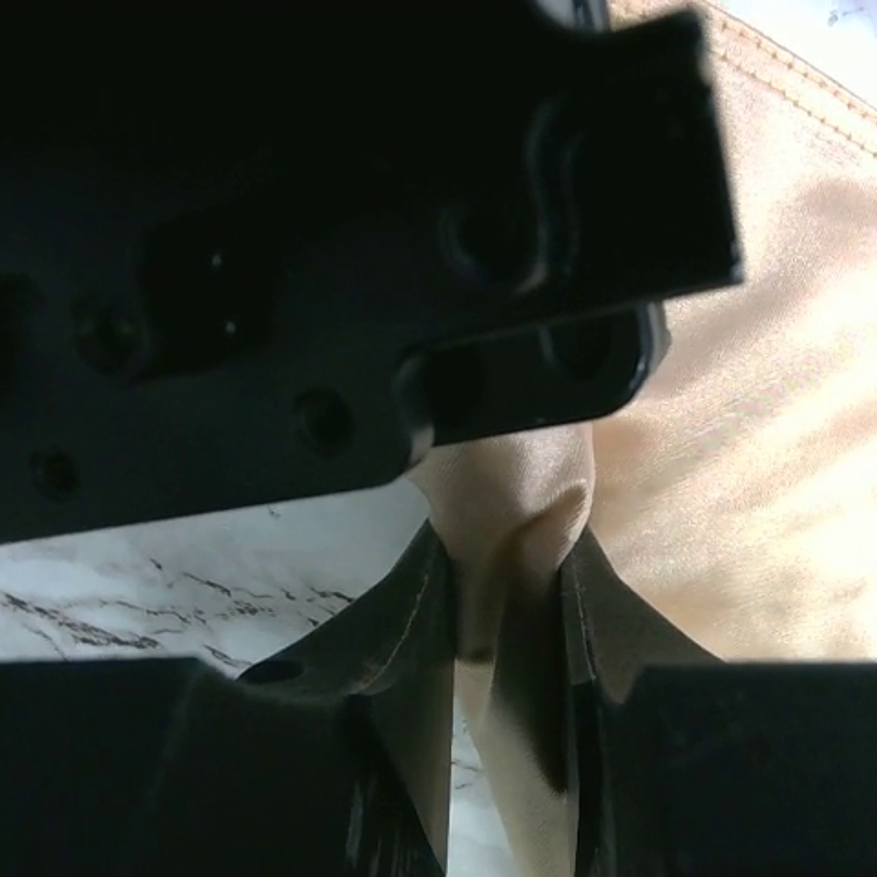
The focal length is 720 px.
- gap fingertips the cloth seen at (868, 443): 0.083 metres
